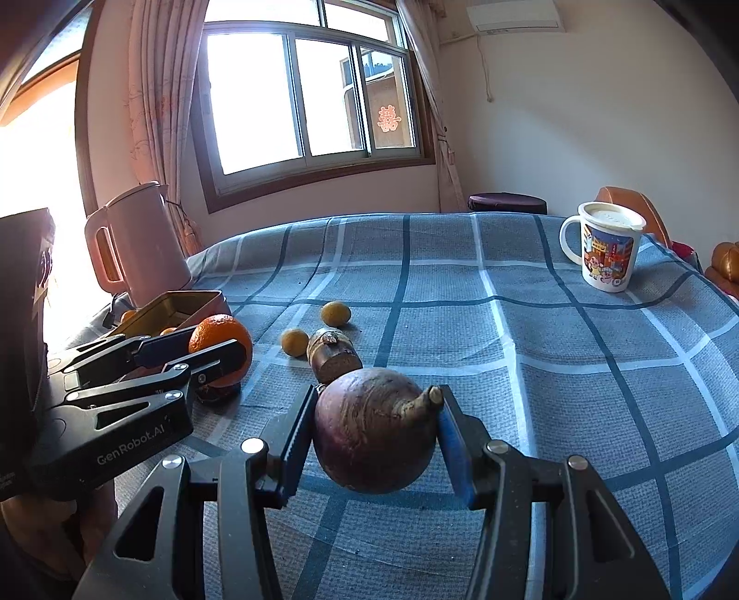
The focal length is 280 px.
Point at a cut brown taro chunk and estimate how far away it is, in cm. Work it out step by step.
Pixel: (333, 355)
Opposite edges: (309, 364), (351, 342)
Size in pixels = √((351 - 309)² + (364 - 342)²) = 47 px
True size ≈ 3.4 cm
Depth = focal length × true size / size in pixels = 280 × 3.4 / 47 = 20.3 cm
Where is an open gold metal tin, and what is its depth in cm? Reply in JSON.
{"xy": [178, 307], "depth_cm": 34.5}
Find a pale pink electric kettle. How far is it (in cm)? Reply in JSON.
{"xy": [139, 244], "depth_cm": 35.9}
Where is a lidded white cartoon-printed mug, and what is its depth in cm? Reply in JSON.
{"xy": [605, 251], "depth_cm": 24.6}
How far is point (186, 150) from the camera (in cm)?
84.6
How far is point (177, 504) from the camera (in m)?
0.045
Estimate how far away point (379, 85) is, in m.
1.623
